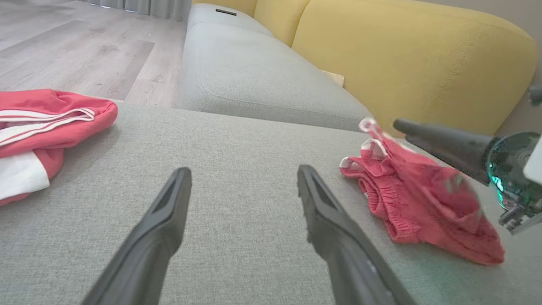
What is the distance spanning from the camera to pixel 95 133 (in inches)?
10.91

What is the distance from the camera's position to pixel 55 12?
2239 mm

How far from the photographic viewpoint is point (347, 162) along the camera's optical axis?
353 mm

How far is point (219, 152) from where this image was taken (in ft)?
1.126

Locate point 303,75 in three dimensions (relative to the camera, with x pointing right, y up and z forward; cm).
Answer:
(10.6, 25.8, 91.5)

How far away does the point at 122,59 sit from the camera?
5.404ft

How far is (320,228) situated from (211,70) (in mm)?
742

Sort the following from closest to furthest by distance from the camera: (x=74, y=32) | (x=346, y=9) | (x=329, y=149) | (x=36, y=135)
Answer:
(x=36, y=135) → (x=329, y=149) → (x=346, y=9) → (x=74, y=32)

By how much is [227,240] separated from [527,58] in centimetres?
92.6

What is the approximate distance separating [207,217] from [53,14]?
9.930ft

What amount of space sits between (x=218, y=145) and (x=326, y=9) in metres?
1.274

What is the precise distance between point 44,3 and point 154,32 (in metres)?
1.217

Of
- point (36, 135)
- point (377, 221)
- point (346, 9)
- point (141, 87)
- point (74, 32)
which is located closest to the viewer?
point (36, 135)

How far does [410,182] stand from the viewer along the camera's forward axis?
29.8cm

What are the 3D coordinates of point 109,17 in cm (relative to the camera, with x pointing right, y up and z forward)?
(-166.9, 140.1, 258.4)

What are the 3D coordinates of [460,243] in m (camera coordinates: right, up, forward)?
(0.198, -0.095, 0.297)

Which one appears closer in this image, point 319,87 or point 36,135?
point 36,135

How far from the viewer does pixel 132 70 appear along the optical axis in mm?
1533

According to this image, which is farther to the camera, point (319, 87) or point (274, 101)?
point (319, 87)

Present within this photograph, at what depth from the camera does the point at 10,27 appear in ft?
5.285

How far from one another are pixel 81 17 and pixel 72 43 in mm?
922

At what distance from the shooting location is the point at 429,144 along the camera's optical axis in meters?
0.283

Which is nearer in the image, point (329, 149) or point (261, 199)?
point (261, 199)
